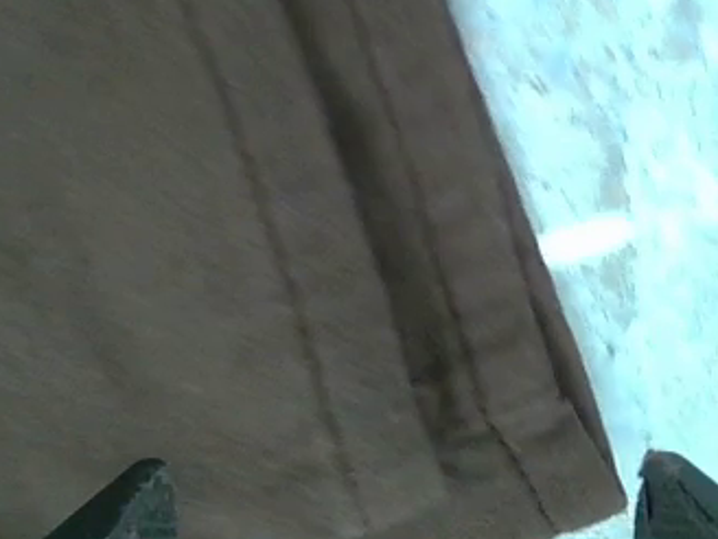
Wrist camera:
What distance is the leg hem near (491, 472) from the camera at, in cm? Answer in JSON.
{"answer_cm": 15.6}
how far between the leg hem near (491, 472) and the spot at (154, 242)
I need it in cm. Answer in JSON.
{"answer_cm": 7.1}
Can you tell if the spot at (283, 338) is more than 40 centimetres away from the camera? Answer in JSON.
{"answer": false}
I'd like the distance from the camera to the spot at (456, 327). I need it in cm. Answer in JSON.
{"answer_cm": 14.6}
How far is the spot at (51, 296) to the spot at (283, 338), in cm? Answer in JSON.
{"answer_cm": 4.0}
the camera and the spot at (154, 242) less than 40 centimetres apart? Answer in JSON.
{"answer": true}
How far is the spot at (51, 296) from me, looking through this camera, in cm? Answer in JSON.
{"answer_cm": 15.0}
